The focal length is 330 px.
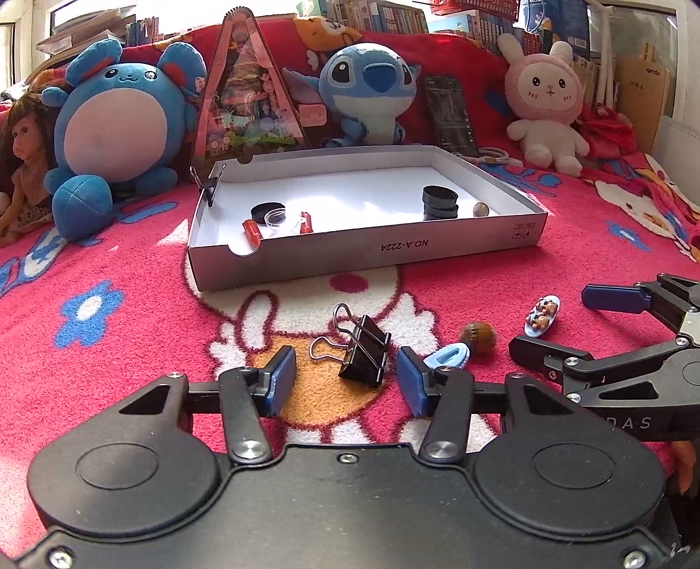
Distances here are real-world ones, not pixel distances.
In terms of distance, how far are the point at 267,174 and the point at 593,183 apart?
0.54m

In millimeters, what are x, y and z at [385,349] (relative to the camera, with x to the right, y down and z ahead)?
(20, 39, 170)

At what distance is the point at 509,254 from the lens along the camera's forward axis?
26.2cm

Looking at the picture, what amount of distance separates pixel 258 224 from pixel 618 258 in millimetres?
371

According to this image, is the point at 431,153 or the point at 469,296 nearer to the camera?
the point at 469,296

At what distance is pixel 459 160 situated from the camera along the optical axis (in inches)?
15.02

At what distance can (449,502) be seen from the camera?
44 mm

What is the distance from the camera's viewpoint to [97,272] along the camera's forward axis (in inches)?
8.93

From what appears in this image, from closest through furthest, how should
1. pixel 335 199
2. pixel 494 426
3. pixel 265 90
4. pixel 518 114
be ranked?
pixel 494 426, pixel 335 199, pixel 265 90, pixel 518 114

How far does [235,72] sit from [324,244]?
322mm

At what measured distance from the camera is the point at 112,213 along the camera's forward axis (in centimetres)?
30.3

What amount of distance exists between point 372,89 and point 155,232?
0.33m

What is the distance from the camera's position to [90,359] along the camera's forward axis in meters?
0.15

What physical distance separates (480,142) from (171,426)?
0.63m

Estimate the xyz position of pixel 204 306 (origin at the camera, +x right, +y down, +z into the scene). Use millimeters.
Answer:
(-94, 20, 199)

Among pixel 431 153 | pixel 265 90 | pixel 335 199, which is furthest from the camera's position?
pixel 431 153

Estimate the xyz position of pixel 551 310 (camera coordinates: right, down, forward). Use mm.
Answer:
(134, 22, 184)

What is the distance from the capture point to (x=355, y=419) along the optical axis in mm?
139

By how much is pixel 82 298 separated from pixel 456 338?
27.5 centimetres

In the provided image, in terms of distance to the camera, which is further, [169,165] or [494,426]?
[169,165]

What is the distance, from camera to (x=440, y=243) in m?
0.24

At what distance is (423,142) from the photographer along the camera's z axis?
20.98 inches
